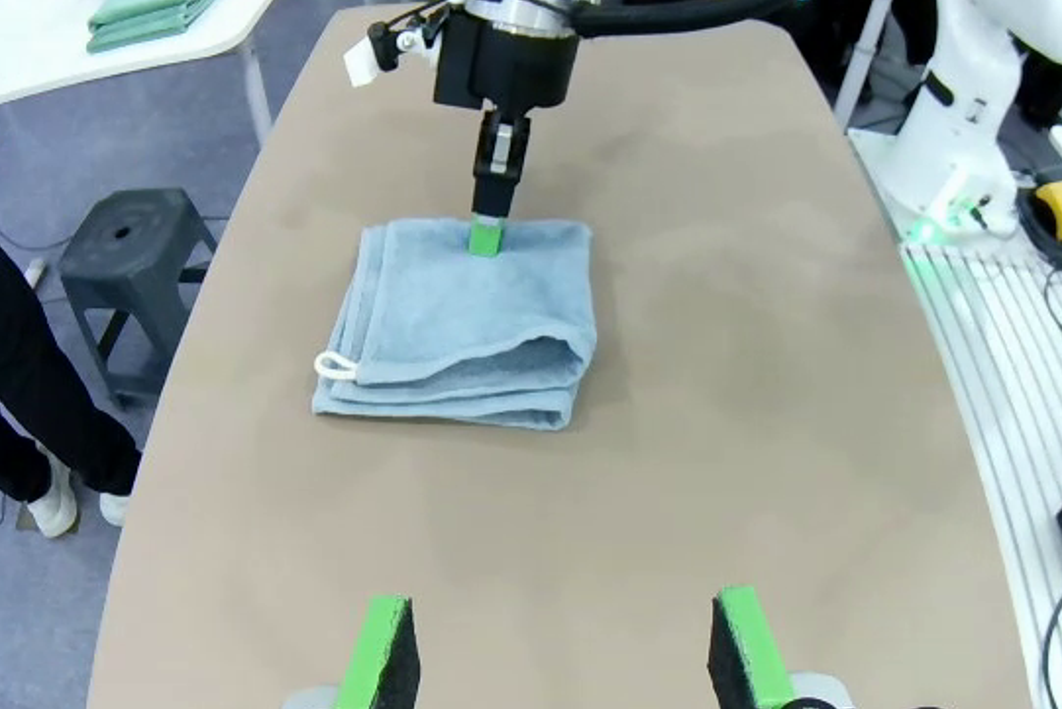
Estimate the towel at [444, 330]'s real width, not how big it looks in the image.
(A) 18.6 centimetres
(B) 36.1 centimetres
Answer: A
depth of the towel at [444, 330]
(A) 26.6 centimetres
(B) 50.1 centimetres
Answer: B
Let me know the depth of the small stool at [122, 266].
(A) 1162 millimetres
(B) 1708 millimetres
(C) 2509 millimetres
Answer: A
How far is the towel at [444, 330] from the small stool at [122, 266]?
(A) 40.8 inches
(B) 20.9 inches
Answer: A
